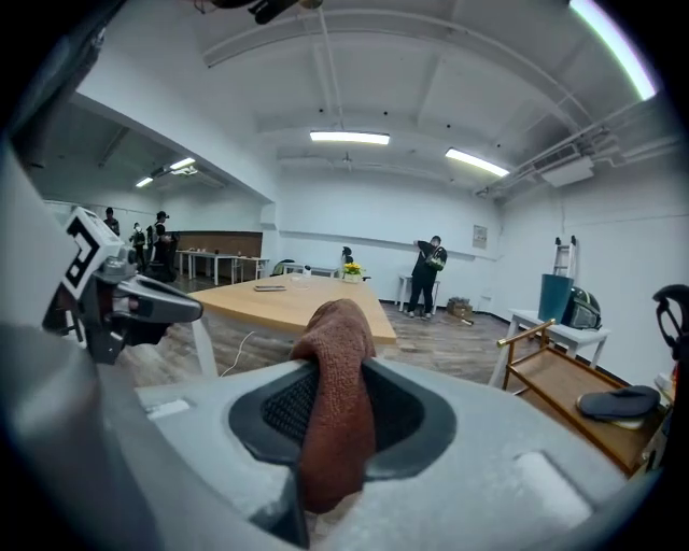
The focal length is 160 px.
Find the depth of pixel (396, 235). (Unit: feet) Reply in plain English. From where the picture was taken, pixel (396, 235) is about 11.3 feet away.
From where this photo was taken, how far away is pixel (270, 206) in feet? Reply in plain English. Relative to the camera, pixel (270, 206) sits at a depth of 11.1 feet.
How far away does pixel (390, 185) sit from the point where this was shot in feet? Reply in plain English. The depth of pixel (390, 185) is 10.8 feet.
